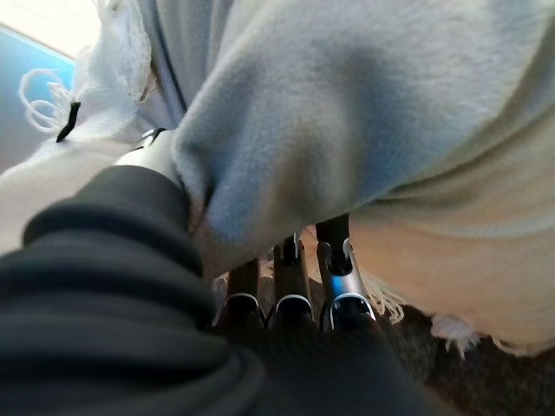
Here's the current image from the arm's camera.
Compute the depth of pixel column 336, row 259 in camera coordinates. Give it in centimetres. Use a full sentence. The z-distance from the camera to pixel column 336, row 259 is 10.1 centimetres.
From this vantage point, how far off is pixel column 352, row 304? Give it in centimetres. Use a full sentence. Along the camera's viewing axis, pixel column 352, row 304 is 9.1 centimetres out.
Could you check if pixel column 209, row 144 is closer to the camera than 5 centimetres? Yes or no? no
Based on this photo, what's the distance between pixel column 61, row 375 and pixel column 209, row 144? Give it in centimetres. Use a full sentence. In the real scene, pixel column 61, row 375 and pixel column 209, row 144 are separated by 5.2 centimetres, point to point.
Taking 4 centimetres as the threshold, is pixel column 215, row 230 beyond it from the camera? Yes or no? yes
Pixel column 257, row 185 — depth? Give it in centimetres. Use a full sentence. The camera sees pixel column 257, row 185 at a depth of 6.9 centimetres.
